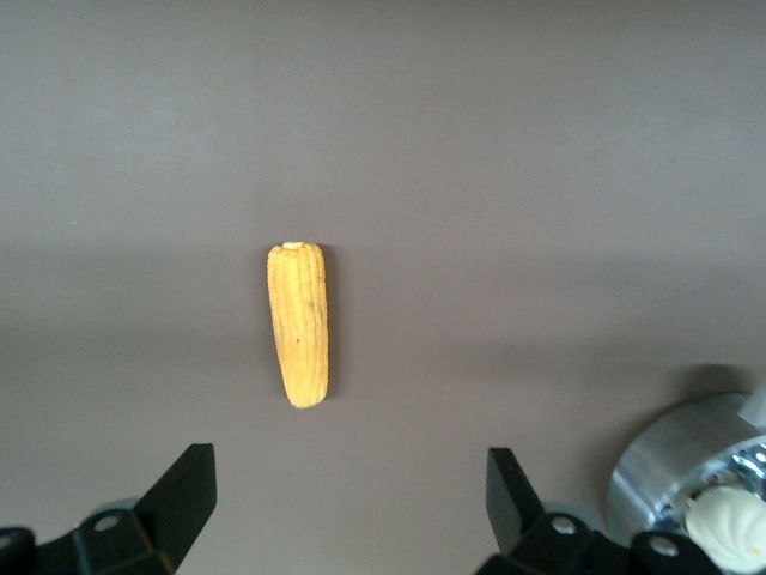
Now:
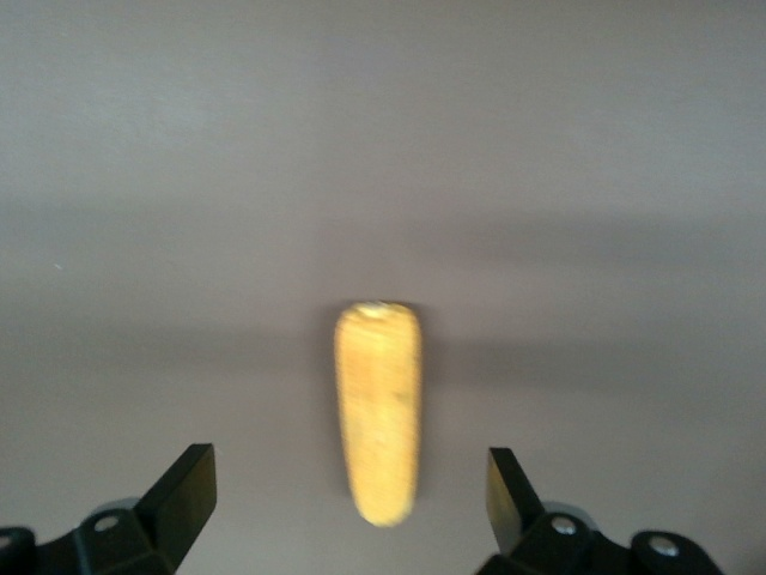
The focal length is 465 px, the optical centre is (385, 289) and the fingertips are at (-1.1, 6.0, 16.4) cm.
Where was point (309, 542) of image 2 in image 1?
[257, 431]
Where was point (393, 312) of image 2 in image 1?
[304, 244]
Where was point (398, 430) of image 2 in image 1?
[310, 330]
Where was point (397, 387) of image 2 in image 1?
[307, 298]
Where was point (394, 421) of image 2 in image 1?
[306, 323]
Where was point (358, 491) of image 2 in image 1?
[285, 380]
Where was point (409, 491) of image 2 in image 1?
[321, 379]
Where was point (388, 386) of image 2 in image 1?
[301, 297]
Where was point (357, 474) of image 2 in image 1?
[284, 366]
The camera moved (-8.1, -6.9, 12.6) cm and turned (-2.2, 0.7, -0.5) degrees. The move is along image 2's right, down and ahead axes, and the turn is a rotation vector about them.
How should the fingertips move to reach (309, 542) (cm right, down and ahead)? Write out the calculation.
Match in image 1: (257, 431)
Lens distortion: small
Corrected for the turn = (257, 431) rotated by (2.2, -0.7, 0.5) degrees = (251, 411)
Shift in y = 411 − 542 = -131 px
Pixels from centre = 411 − 289 = 122 px
Depth = (focal length × move down − pixels from centre × move ahead) ÷ shift = (465 × (-6.9) − 122 × 12.6) ÷ (-131) = (-3208.5 − 1537.2) ÷ (-131) = -4745.7 ÷ (-131) = 36.2 cm
Right of the camera ≈ -6.0 cm
Down from the camera ≈ 19.8 cm
Offset = (right, down, depth) − fingertips = (-6.0, 19.8, 36.2) − (-1.1, 6.0, 16.4) = (-4.9, 13.8, 19.8) cm
Between the fingers? no
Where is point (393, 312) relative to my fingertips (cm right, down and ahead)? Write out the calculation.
Match in image 1: (304, 244)
Lens distortion: small
Corrected for the turn = (304, 244) rotated by (2.2, -0.7, 0.5) degrees = (298, 225)
Shift in x = 298 − 393 = -95 px
Pixels from centre = 298 − 385 = -87 px
Depth = (focal length × move right − pixels from centre × move ahead) ÷ shift = (465 × (-8.1) − (-87) × 12.6) ÷ (-95) = (-3766.5 − (-1096.2)) ÷ (-95) = -2670.3 ÷ (-95) = 28.1 cm
Right of the camera = (x − centre x) × depth ÷ focal length = (393 − 385) × 28.1 ÷ 465 = 0.5 cm
Down from the camera = (y − centre y) × depth ÷ focal length = (312 − 289) × 28.1 ÷ 465 = 1.4 cm
Offset = (right, down, depth) − fingertips = (0.5, 1.4, 28.1) − (-1.1, 6.0, 16.4) = (1.6, -4.6, 11.7) cm
Between the fingers? no
